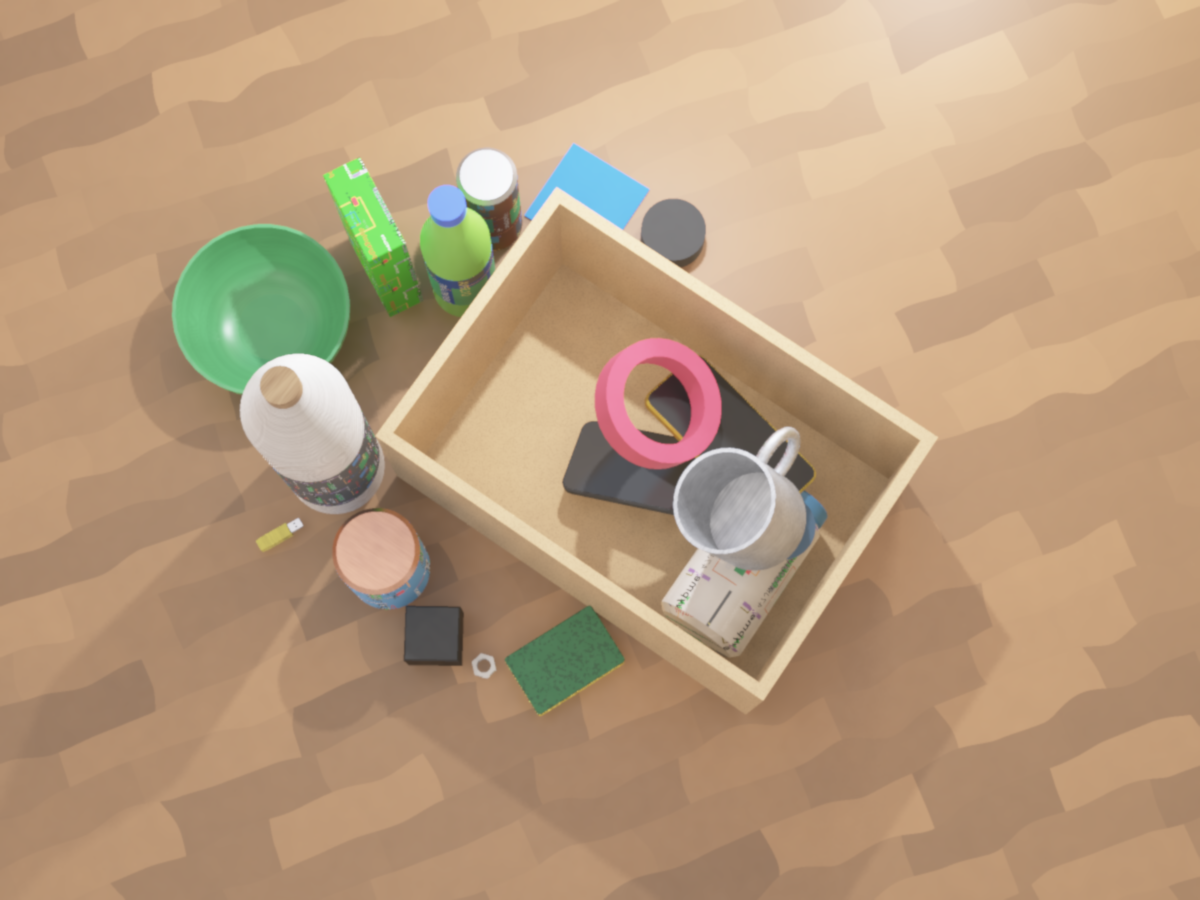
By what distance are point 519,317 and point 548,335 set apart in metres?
0.033

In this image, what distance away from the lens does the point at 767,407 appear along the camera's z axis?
1.695 metres

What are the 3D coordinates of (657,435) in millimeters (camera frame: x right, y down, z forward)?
(51, -13, 1653)

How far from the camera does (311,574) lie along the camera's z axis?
1.664 metres

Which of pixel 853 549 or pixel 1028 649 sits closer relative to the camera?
pixel 853 549

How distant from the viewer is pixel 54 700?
1640 millimetres

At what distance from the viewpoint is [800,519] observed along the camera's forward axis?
59.78 inches

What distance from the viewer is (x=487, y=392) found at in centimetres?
169.6

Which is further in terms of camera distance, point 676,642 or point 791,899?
point 791,899

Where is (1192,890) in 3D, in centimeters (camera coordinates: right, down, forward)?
(51.5, 38.3, 161.2)

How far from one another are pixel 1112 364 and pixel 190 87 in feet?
2.957

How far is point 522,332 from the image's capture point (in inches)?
67.24

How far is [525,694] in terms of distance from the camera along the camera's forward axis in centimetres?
162.2

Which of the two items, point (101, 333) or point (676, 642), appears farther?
point (101, 333)

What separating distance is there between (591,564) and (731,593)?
0.489 ft

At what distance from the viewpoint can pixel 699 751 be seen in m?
1.634

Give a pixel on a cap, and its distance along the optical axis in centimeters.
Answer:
(674, 231), 170.4 centimeters

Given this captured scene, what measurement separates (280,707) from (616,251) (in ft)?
1.637

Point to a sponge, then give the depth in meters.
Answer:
[564,660], 1.624 meters
